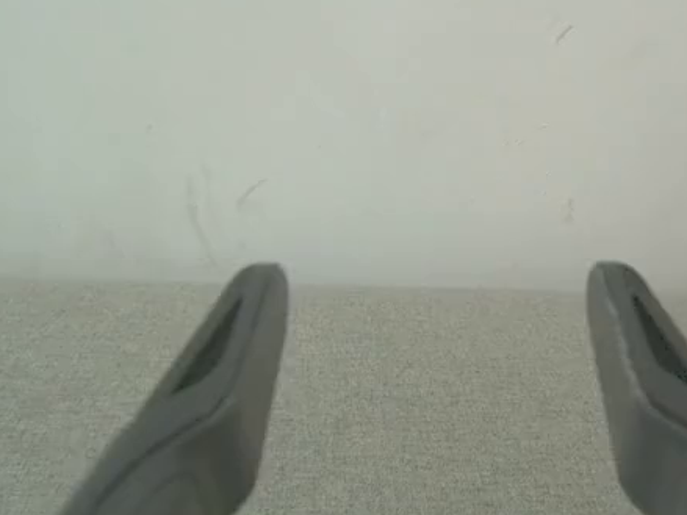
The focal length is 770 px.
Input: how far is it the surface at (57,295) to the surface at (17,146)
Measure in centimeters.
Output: 15.4 cm
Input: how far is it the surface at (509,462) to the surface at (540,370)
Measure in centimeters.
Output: 7.0 cm
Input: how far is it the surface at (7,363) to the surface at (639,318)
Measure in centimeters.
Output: 33.0 cm
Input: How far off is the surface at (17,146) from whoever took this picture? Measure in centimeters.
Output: 53.4 cm
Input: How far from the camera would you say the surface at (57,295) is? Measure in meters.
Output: 0.428 m
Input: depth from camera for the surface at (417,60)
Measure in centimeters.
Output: 49.2 cm
